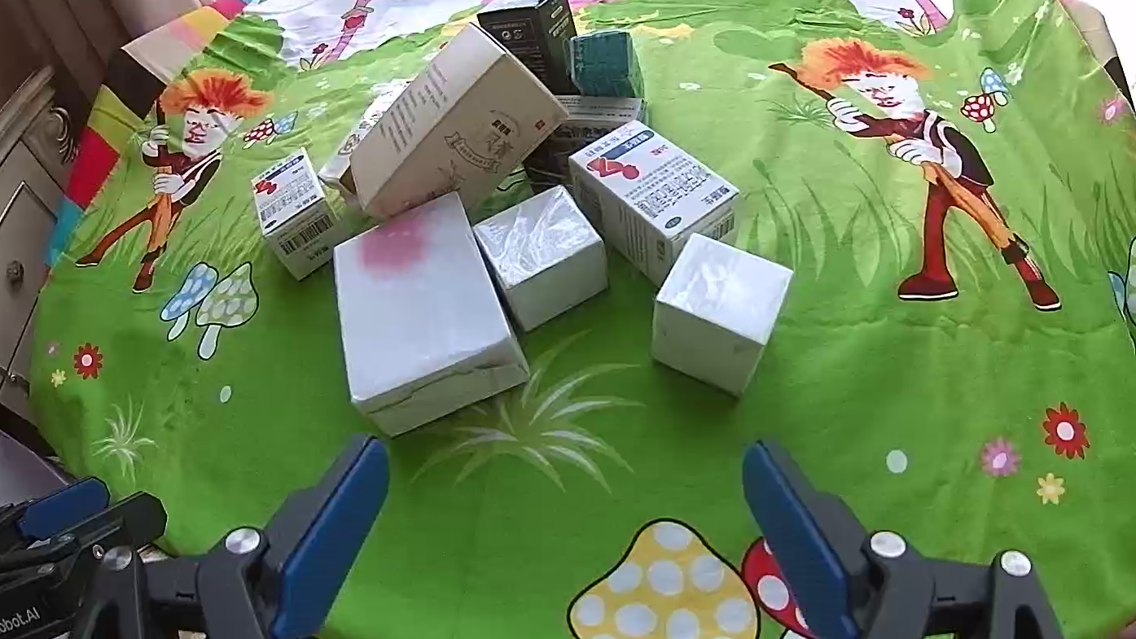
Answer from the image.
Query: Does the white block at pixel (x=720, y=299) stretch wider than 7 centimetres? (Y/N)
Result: N
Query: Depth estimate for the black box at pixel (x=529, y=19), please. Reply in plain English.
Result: The distance between the lens and the black box at pixel (x=529, y=19) is 23.0 centimetres.
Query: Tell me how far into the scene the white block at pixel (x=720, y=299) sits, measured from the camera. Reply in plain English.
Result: From the viewpoint of this photo, the white block at pixel (x=720, y=299) is 16.0 centimetres away.
